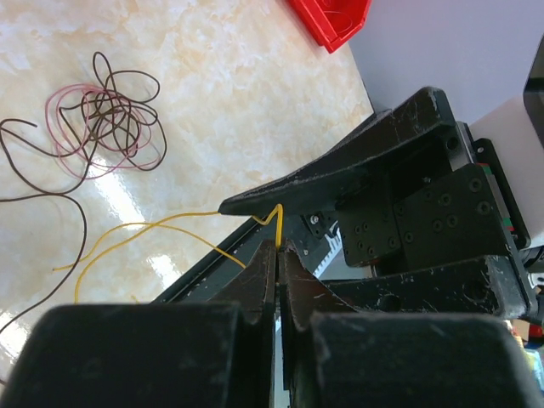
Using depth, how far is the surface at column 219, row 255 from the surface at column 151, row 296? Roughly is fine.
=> roughly 9 cm
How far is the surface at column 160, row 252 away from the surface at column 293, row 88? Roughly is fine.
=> roughly 33 cm
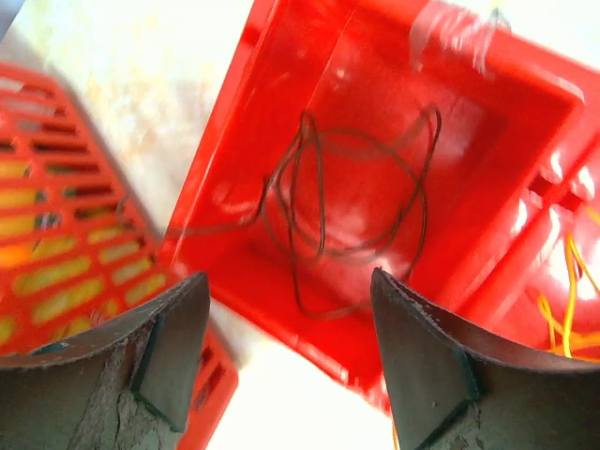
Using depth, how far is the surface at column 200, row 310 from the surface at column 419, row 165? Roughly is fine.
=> roughly 13 cm
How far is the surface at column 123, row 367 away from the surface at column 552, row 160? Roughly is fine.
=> roughly 13 cm
